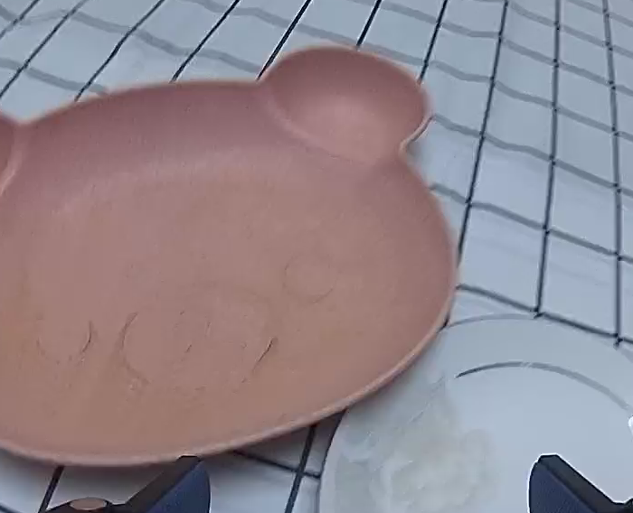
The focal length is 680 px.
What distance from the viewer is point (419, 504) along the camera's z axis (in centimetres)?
21.1

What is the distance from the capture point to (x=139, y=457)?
0.18m

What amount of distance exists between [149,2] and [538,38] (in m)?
0.24

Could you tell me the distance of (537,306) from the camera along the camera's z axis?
0.897 ft

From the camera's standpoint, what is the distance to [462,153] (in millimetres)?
322

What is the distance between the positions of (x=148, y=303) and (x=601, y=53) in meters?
0.33

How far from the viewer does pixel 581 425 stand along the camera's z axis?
0.771ft

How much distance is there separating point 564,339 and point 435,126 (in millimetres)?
131

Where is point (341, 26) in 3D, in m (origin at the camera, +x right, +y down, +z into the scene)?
(0.013, -0.132, 0.372)

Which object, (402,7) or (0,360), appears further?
(402,7)

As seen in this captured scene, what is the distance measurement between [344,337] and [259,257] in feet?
0.16

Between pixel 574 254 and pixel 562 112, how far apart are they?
0.341ft

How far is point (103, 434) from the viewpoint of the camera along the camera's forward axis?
202mm

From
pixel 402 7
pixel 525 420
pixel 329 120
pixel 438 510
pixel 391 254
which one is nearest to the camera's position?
pixel 438 510

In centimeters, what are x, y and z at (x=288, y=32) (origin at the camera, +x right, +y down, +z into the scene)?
(-1.7, -12.5, 36.1)

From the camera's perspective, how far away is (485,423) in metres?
0.23

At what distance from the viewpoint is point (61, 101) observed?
304 mm

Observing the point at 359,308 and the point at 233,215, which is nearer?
the point at 359,308

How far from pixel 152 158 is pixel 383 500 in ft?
0.54

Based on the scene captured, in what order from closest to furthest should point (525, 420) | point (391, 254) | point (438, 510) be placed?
point (438, 510) < point (525, 420) < point (391, 254)

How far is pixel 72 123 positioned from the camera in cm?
26.3

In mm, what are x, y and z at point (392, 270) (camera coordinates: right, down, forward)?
(28, 5, 252)
